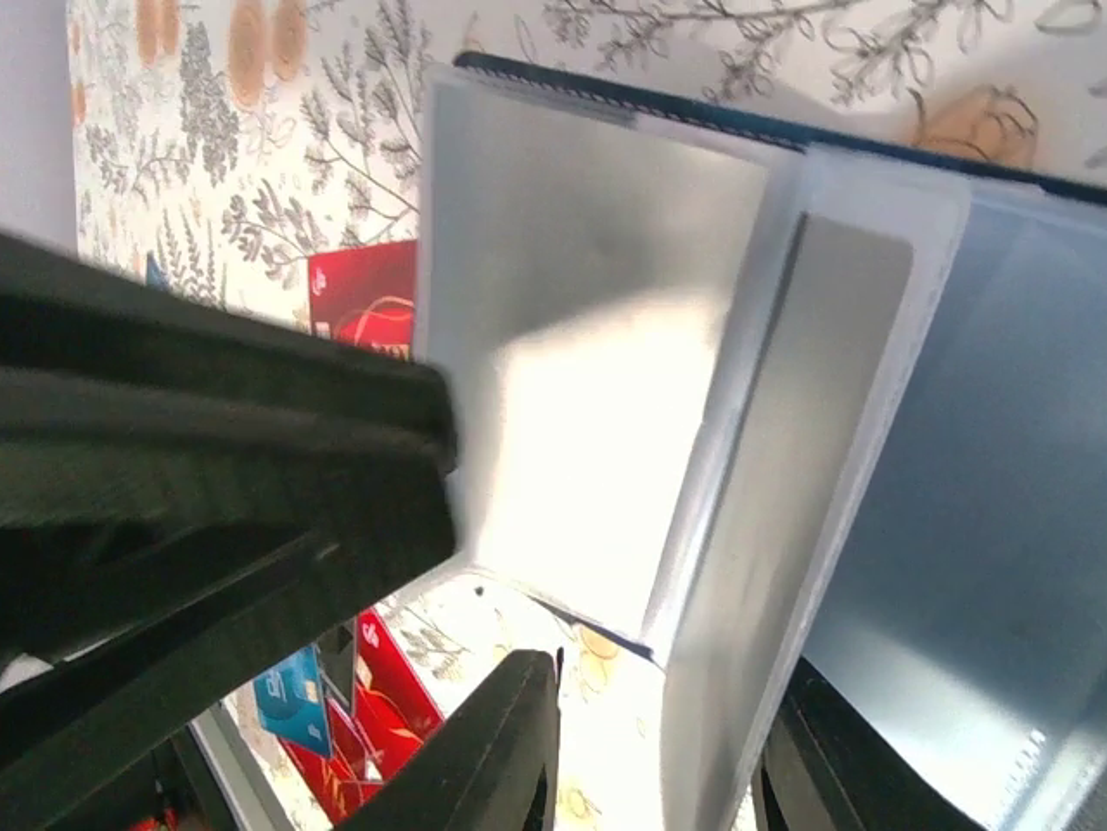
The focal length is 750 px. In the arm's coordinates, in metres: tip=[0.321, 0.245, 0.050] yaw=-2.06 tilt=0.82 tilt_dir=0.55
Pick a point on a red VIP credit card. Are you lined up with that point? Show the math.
Red VIP credit card: pixel (362, 277)
Where the gripper would land if lowered straight down: (829, 612)
Gap right in the image ≈ -0.163 m
Gap up in the image ≈ 0.072 m
Image right, in the arm's axes = (cos(yaw), sin(yaw)) = (cos(-2.06), sin(-2.06)) = (-0.470, -0.883)
Image up, in the arm's axes = (-sin(yaw), cos(yaw)) = (0.883, -0.470)
Move = gap right × image right + gap up × image up = -0.163 × (-0.470, -0.883) + 0.072 × (0.883, -0.470) = (0.140, 0.110) m
Goal = tip + move = (0.321, 0.245) + (0.140, 0.110) = (0.461, 0.355) m
Length of the move = √(0.140² + 0.110²) = 0.178 m
Lined up (within 0.02 m)? 0.178 ≥ 0.02, so no
